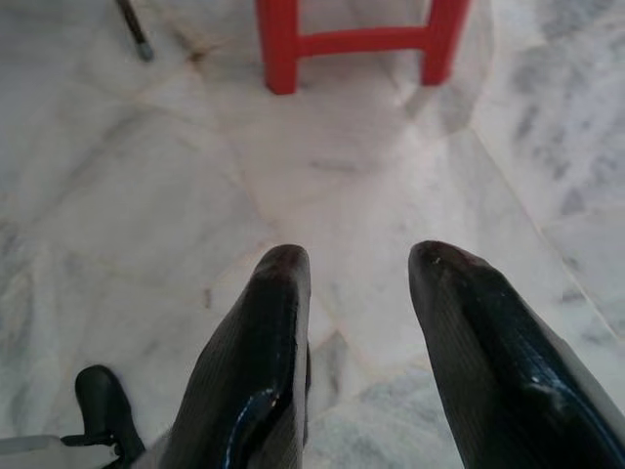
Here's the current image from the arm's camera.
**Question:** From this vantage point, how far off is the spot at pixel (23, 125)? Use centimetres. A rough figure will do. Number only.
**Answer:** 84

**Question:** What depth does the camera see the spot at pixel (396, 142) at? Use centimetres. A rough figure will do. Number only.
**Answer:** 73

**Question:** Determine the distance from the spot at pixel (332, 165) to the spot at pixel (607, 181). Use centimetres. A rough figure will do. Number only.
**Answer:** 48

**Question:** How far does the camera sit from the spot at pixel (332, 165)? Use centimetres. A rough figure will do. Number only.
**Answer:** 73

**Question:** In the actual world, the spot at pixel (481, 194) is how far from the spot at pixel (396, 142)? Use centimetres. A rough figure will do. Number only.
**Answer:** 18

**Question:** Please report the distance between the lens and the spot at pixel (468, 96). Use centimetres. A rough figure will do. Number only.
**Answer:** 73

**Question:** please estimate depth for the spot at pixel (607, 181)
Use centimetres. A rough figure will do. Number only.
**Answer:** 69

